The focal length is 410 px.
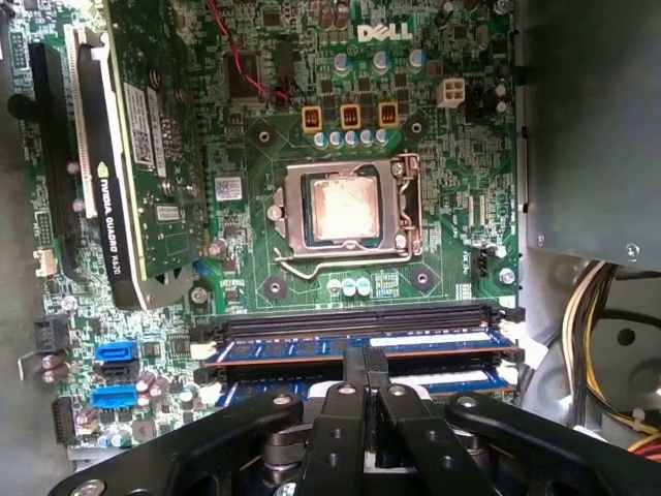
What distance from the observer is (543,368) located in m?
0.22

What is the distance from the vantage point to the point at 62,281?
8.11 inches

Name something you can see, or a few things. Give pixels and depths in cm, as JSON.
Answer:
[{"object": "graphics card", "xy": [115, 145], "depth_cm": 13.1}, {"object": "processor socket", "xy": [346, 207], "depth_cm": 19.9}]

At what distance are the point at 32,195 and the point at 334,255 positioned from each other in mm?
153

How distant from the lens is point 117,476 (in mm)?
77

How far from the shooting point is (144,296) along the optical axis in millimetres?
140

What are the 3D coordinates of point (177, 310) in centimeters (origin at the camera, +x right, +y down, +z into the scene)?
(-7.9, 3.0, 20.8)

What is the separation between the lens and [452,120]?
0.656 feet

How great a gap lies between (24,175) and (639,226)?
0.872 feet

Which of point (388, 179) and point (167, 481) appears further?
point (388, 179)

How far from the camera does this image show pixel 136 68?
0.14m

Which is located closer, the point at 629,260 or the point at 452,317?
the point at 629,260

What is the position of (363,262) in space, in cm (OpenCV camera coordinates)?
(1.6, 0.5, 20.4)

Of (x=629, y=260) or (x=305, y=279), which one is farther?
(x=305, y=279)

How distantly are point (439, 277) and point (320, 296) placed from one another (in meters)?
0.06

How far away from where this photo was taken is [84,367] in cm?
21.1

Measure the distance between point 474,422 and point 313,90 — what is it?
0.16 meters

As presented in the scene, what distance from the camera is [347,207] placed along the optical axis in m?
0.20
